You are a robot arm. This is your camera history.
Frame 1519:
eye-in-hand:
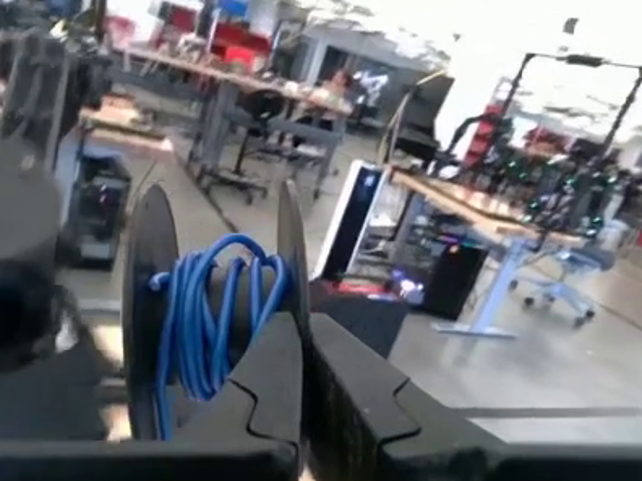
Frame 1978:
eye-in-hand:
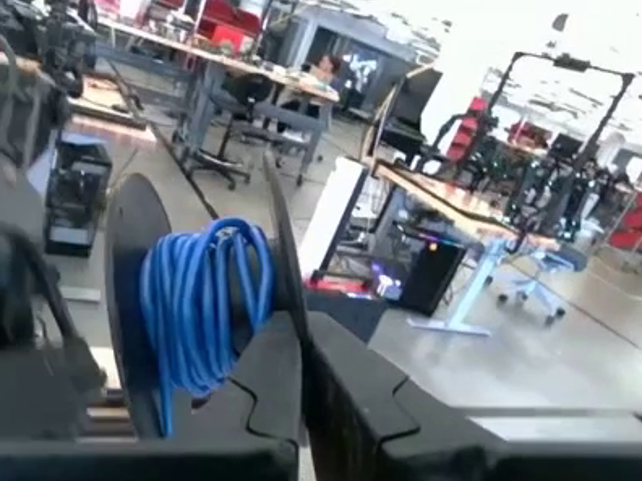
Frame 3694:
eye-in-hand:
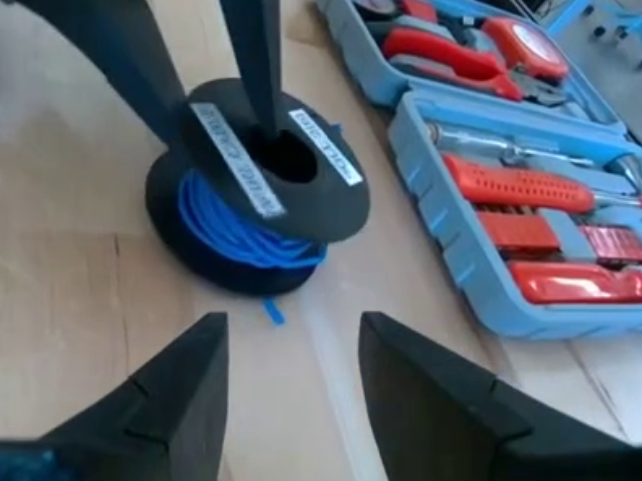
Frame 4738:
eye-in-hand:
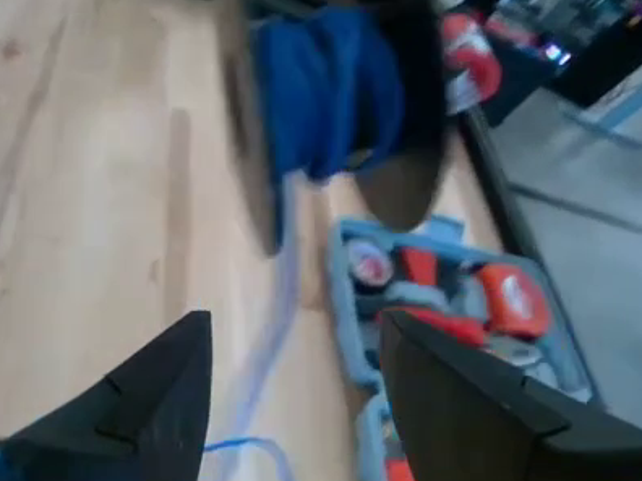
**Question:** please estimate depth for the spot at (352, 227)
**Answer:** 1.3 feet

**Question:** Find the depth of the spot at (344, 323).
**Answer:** 1.1 feet

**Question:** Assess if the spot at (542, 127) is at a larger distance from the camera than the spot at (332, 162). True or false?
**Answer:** true

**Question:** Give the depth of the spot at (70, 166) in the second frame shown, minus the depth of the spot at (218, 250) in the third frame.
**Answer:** 7.8 feet

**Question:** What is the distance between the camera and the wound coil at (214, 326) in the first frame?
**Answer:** 0.4 feet

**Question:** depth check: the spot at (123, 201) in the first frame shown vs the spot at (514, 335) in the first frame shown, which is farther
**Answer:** the spot at (514, 335) in the first frame shown

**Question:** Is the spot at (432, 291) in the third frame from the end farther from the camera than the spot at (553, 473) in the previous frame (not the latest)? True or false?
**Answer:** true

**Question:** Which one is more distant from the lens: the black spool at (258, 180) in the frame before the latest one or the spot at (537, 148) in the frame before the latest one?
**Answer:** the spot at (537, 148) in the frame before the latest one

